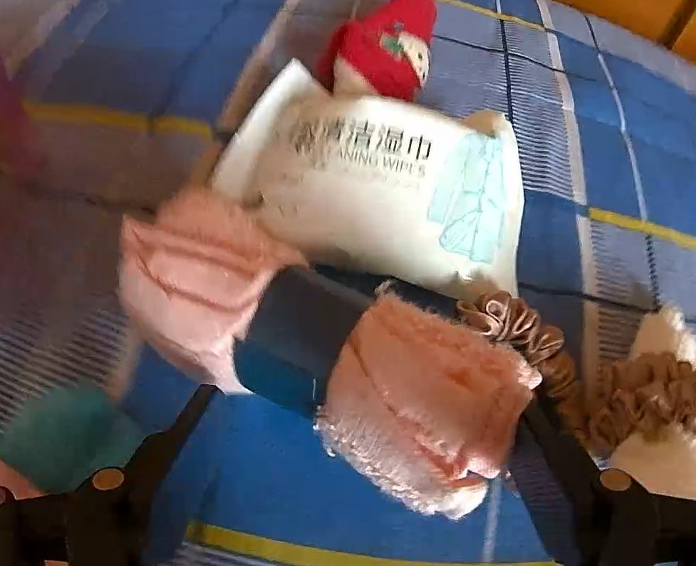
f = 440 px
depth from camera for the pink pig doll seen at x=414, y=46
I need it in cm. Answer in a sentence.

I can't find the pink pig doll in this picture.

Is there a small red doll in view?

yes

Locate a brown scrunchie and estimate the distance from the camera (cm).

x=520, y=329, 13.1cm

